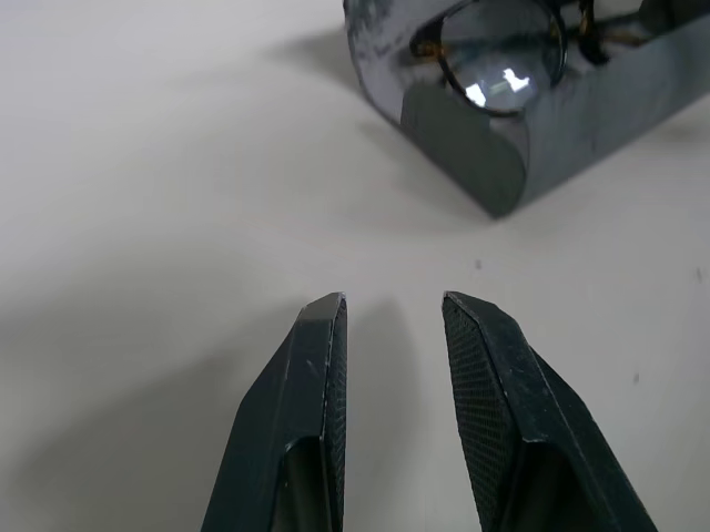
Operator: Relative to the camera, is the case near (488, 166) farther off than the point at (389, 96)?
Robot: Nope.
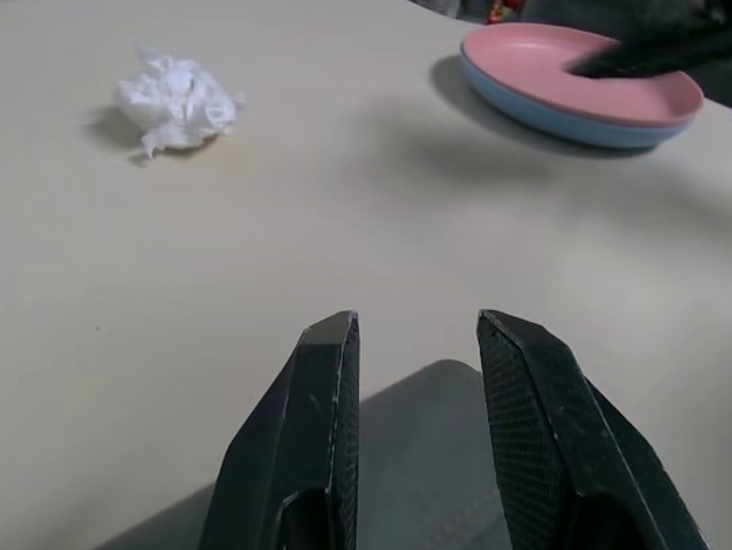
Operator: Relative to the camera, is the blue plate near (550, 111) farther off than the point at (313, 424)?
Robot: Yep.
